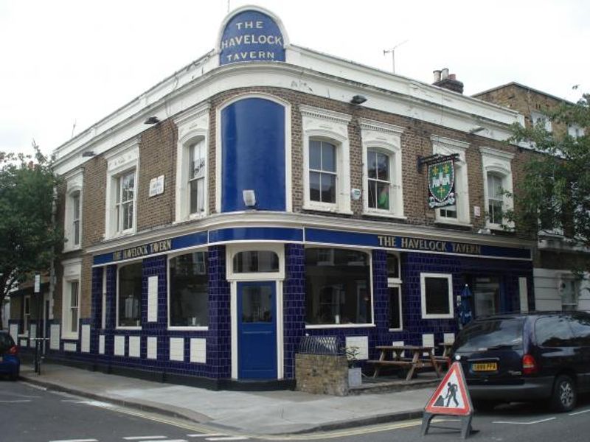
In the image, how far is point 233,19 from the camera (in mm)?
15219

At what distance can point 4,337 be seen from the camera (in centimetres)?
1841

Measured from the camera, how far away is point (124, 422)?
1093 cm

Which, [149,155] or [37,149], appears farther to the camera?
[37,149]

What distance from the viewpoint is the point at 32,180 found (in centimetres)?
2256

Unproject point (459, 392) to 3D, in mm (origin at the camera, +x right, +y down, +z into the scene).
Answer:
(2341, 2435, 9055)

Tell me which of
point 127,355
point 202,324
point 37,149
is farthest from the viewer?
point 37,149

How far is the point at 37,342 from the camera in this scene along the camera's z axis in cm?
1931

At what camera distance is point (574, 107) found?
17.5 m

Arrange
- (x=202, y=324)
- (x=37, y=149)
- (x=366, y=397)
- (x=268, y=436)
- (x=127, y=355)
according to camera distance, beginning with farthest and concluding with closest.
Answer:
(x=37, y=149), (x=127, y=355), (x=202, y=324), (x=366, y=397), (x=268, y=436)

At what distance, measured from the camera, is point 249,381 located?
13992 mm

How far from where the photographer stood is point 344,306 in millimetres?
15766

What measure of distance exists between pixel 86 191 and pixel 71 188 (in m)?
1.37

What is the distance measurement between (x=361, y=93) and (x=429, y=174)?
9.73 ft

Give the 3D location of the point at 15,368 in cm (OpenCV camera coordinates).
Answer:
(-809, 429, 1848)

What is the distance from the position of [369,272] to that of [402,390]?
3397 millimetres

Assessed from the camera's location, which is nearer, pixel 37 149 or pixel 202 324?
pixel 202 324

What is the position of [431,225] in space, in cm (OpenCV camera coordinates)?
(377, 13, 1766)

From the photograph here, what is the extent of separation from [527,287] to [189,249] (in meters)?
10.9

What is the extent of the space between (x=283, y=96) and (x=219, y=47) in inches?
78.9

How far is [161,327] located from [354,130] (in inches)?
283

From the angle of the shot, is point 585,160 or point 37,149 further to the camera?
point 37,149

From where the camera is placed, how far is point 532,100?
22.3 meters
